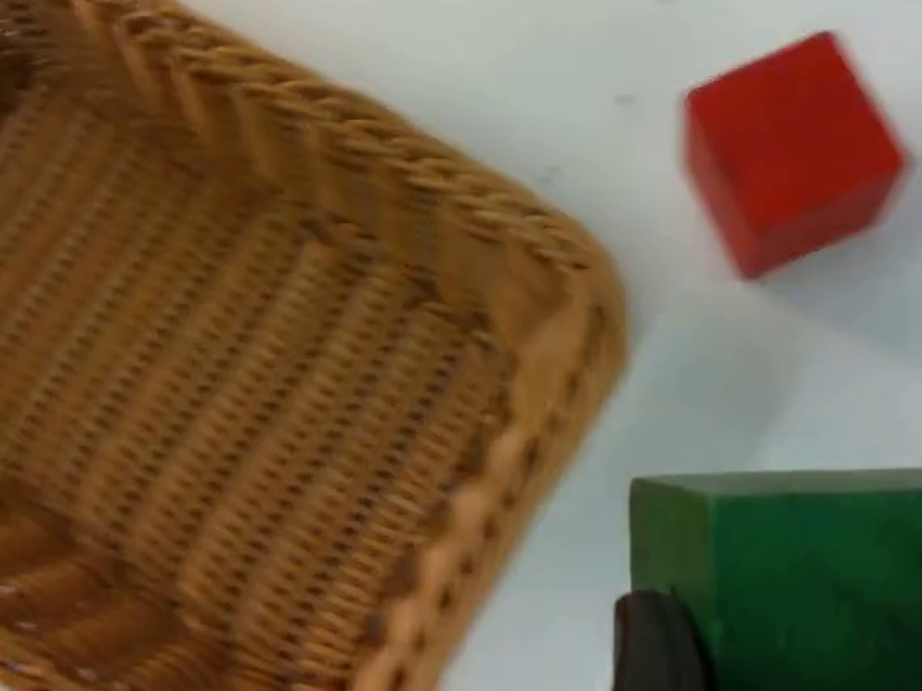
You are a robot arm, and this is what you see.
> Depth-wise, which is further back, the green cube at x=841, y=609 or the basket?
the basket
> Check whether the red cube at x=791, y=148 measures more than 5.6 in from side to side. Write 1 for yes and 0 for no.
0
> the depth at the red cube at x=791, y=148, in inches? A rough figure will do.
11 in
